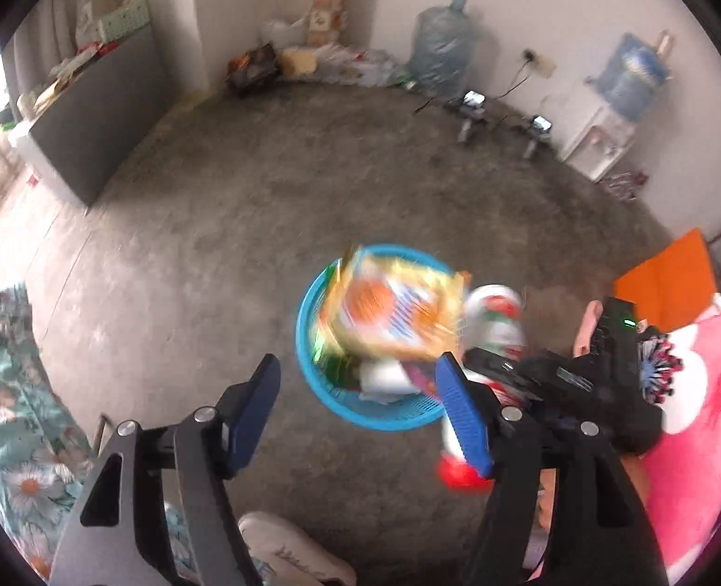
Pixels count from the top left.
Estimate, in the real 3D scene, the distance from the spot at (461,254) to the spot at (170,285).
=> Around 72.2 cm, point to point.
What's the distance from my viewpoint to the spot at (461,254)?
=> Approximately 69.4 cm.
How far from the camera would you say the spot at (182,144) is?
=> 74.0 cm.
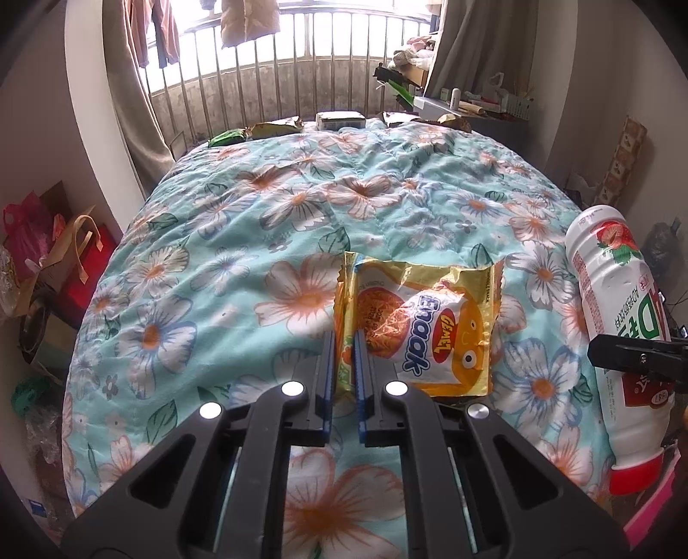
Estimate, in the real 3D scene, the distance from the spot at (350,70) to the spot at (372,439).
=> Around 242.7 cm, point to point.
What's the distance from my viewpoint to the spot at (302,252)?
=> Approximately 18.3 cm.
How far from the camera would you say the spot at (131,191) is?
=> 83.1 cm.
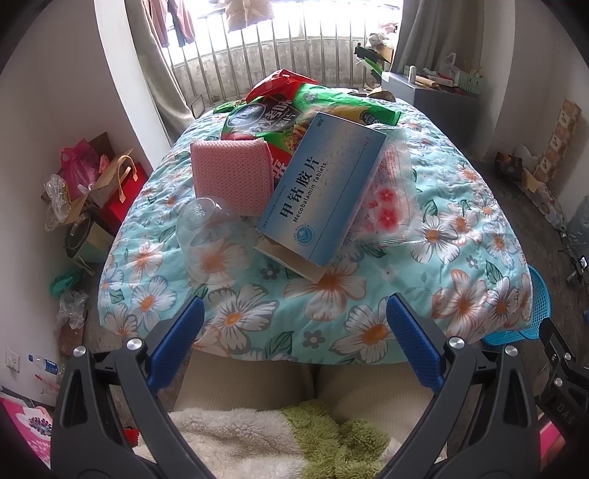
Estimate, in the real 3D scene, the distance from the spot at (465,128) to the spot at (219,268).
=> Around 164.7 cm, point to point.
What's the distance from my viewpoint to the spot at (202,105)?
=> Approximately 194.0 cm.
How far from the camera would you say the spot at (465,128) is?
=> 106.6 cm.
